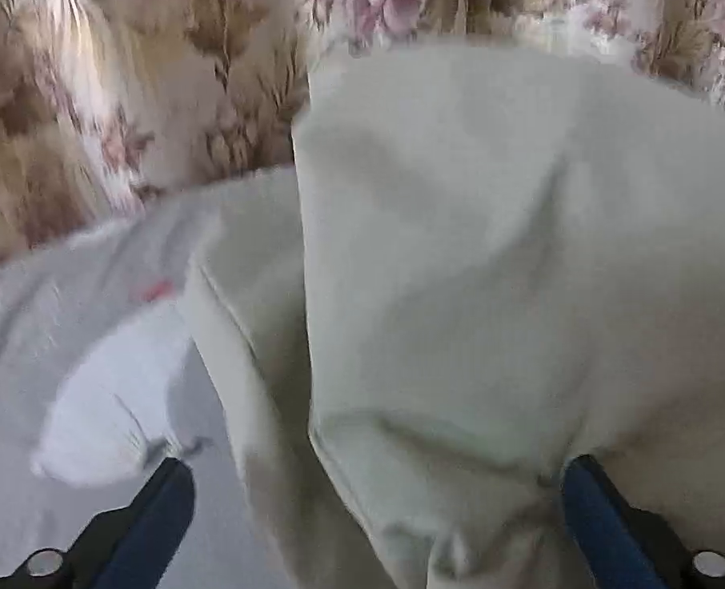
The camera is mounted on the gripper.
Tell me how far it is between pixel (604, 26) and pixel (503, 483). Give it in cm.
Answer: Close to 51cm.
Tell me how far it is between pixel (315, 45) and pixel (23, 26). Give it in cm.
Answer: Close to 29cm.
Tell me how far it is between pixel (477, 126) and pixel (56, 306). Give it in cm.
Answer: Close to 31cm.
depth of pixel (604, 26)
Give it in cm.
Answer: It's roughly 42cm from the lens.
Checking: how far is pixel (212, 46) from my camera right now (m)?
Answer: That's 0.38m.
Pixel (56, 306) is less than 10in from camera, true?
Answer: no
